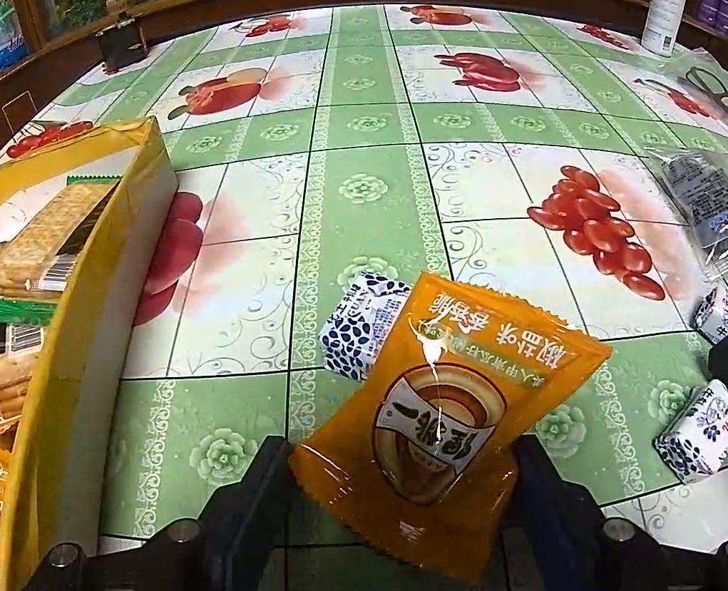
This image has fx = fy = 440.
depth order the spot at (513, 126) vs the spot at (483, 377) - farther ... spot at (513, 126)
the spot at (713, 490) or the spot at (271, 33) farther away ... spot at (271, 33)
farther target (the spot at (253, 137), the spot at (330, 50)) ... spot at (330, 50)
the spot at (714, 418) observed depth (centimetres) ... 10.3
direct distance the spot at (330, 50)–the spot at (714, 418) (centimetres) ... 38.5
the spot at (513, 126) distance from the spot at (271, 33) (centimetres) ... 31.8
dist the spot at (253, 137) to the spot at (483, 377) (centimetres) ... 20.6
